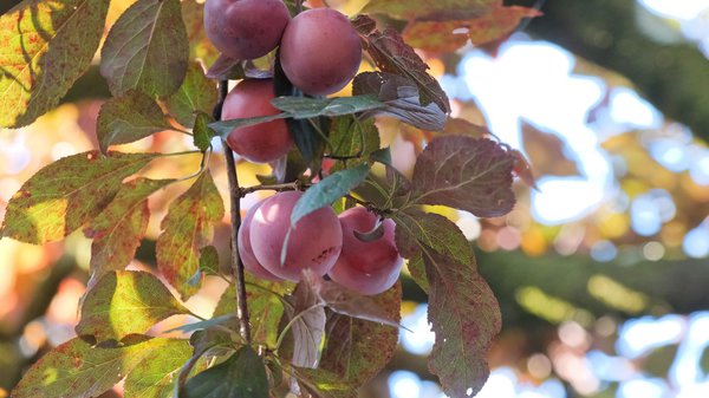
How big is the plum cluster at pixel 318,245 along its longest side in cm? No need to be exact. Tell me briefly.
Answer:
Probably 7 cm.
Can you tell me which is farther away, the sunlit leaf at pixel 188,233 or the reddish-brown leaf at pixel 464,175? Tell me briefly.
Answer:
the sunlit leaf
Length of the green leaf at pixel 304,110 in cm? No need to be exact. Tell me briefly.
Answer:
close to 6 cm
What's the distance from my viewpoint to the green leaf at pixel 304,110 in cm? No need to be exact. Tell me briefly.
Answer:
The green leaf at pixel 304,110 sits about 54 cm away.
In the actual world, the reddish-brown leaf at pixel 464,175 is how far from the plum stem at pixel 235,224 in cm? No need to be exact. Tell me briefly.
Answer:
roughly 11 cm
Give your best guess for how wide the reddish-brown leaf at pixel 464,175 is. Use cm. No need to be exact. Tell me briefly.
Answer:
It measures about 3 cm.
